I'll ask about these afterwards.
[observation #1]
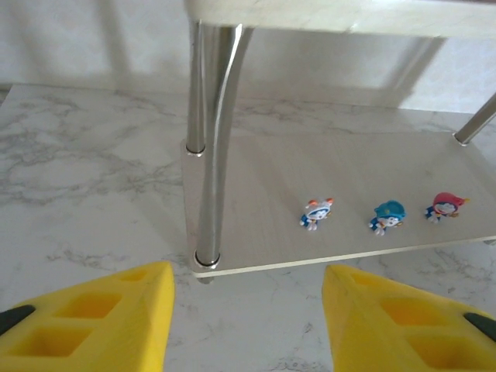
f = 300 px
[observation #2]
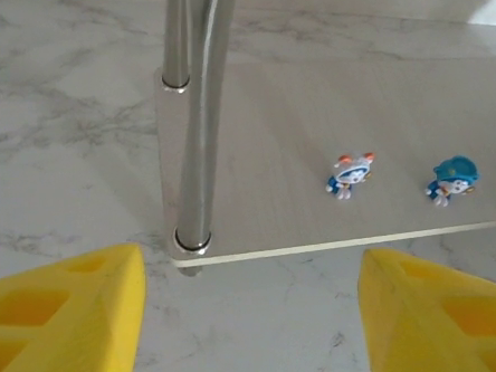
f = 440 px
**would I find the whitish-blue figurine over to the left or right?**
Right.

